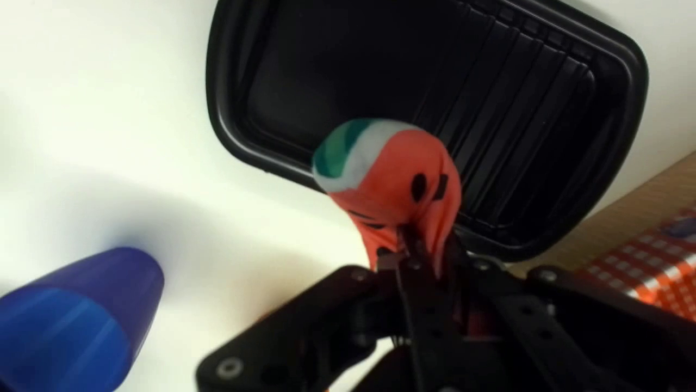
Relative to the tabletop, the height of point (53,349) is 5.2 centimetres.
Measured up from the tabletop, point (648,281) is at 9.7 centimetres.
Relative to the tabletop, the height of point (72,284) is 7.3 centimetres.
